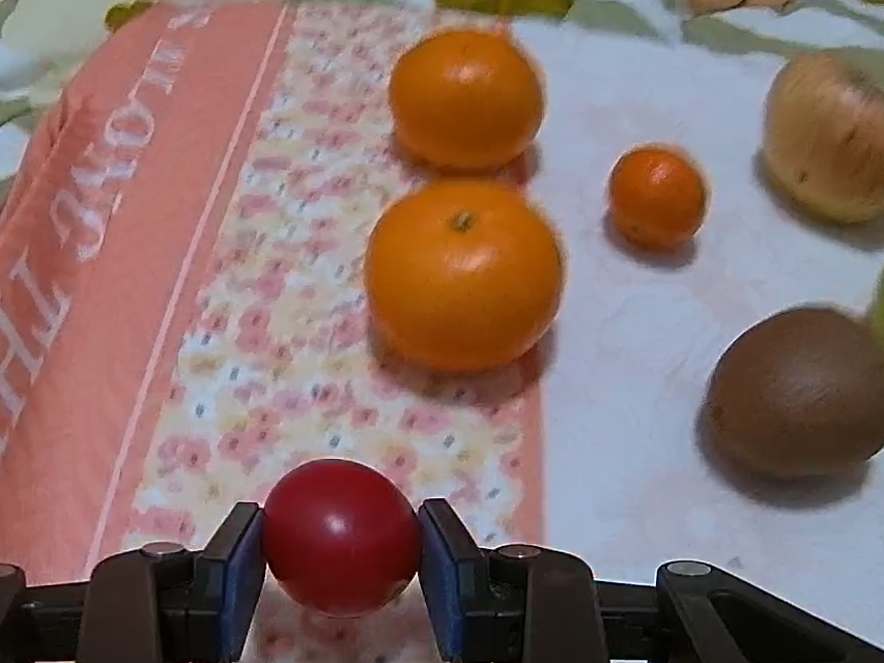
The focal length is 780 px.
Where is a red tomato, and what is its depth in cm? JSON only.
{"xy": [341, 532], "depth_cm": 13.6}
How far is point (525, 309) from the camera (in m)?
0.206
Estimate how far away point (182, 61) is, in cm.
32.7
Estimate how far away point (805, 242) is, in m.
0.268
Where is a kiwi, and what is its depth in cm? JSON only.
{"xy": [807, 393], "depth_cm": 18.2}
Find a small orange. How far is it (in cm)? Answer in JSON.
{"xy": [461, 276], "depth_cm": 20.1}
